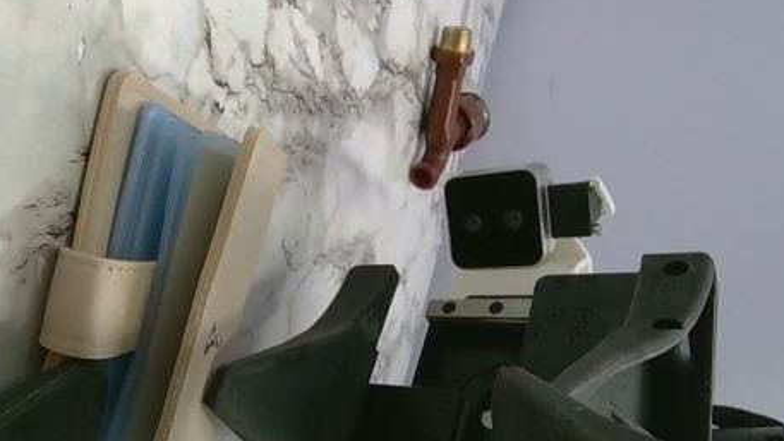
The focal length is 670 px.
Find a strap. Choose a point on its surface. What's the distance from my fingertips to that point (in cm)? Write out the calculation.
Where the fingertips would meet: pixel (289, 384), depth ≈ 14.9 cm
Strap: pixel (98, 299), depth ≈ 14.4 cm
Forward = object depth - fingertip depth = 14.4 - 14.9 = -0.5 cm
Right of the fingertips ≈ -4.1 cm
Down from the fingertips ≈ -1.9 cm
Straight-line distance = sqrt(forward^2 + right^2 + down^2) = sqrt((-0.5)^2 + (-4.1)^2 + (-1.9)^2) = 4.5 cm
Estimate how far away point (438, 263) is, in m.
0.73
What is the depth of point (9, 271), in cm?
13.4
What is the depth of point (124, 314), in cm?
15.2
